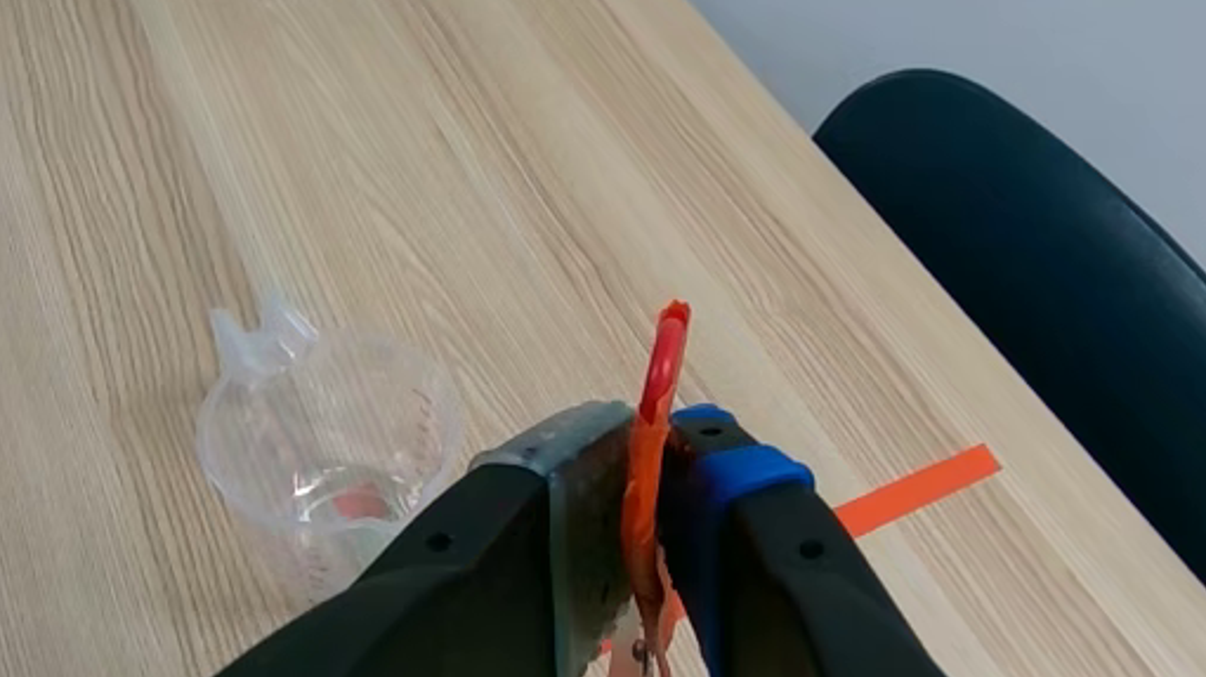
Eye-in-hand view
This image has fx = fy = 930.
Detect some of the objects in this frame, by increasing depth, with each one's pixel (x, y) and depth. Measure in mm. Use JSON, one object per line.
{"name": "clear plastic measuring cup", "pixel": [324, 444], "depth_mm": 437}
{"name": "orange tape strip", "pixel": [862, 515], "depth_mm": 495}

